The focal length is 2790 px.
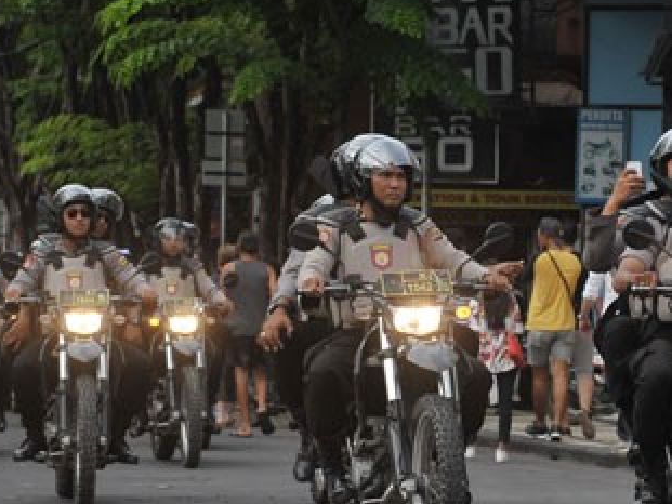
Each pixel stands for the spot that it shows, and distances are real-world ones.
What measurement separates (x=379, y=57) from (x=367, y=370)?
18.5 metres

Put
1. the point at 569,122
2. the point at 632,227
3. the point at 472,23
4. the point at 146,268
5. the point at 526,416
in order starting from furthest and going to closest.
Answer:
the point at 569,122 > the point at 472,23 > the point at 526,416 > the point at 146,268 > the point at 632,227

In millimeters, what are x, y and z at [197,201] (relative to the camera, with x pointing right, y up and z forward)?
(-1820, 661, 36764)

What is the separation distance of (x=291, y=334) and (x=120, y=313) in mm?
3725

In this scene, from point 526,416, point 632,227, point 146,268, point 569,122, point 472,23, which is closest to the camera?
point 632,227

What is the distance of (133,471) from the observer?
19.4m

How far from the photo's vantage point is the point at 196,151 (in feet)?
126

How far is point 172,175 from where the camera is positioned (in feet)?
119

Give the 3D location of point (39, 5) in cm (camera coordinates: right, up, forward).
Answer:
(-347, 288, 3282)

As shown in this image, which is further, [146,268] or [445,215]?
[445,215]

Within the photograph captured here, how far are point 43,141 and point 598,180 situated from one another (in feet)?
24.5

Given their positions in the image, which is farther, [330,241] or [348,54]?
[348,54]

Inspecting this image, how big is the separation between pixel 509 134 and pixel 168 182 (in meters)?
6.19

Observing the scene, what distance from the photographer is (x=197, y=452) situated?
19571mm

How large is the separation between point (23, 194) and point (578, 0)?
1142 centimetres

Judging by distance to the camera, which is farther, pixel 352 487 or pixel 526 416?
pixel 526 416

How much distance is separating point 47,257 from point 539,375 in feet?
25.7

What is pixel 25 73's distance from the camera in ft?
146

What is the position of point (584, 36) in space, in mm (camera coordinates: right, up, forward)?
(3360, 2916, 37585)

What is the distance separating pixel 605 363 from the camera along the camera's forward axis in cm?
1188

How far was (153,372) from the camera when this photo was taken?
17489 mm

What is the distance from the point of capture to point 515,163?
4066 cm

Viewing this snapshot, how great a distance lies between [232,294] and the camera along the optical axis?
85.4 feet
